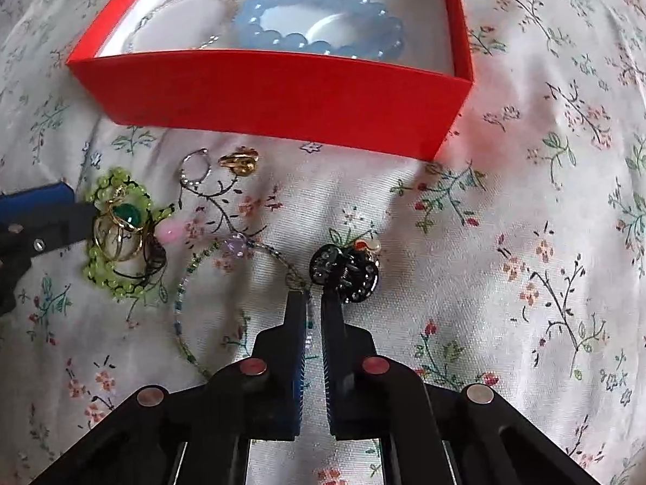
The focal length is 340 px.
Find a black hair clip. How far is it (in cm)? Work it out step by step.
Position in the image: (350, 269)
Endpoints: (309, 271), (378, 271)
Span in pixels = 378 − 309 = 69 px
True span ≈ 2.8 cm
Depth = focal length × true span / span in pixels = 340 × 2.8 / 69 = 13.8 cm
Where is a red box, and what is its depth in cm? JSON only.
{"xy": [274, 94], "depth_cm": 12.5}
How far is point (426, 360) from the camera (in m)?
0.120
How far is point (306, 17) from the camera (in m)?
0.139
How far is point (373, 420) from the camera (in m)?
0.063
